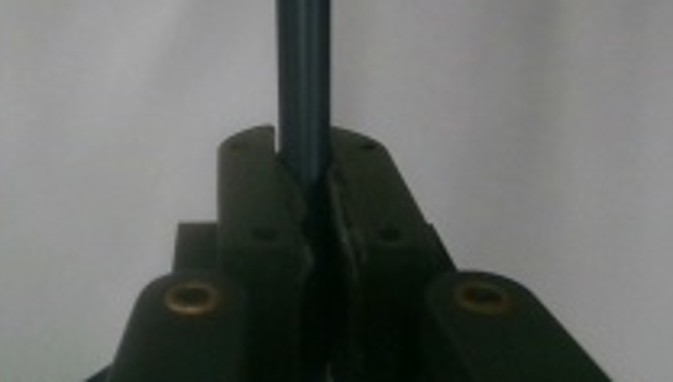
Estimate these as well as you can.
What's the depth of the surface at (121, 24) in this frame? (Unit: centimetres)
Around 18.8 cm.
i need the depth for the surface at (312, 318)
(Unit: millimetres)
It's about 92 mm away.
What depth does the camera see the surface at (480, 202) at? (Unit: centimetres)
The camera is 19.3 cm from the surface at (480, 202).
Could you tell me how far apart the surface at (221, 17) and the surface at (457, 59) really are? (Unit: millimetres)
They're about 71 mm apart.
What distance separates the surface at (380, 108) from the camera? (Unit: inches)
Somewhere near 7.8 in.
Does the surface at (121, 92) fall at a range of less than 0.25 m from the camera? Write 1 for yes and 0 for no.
1
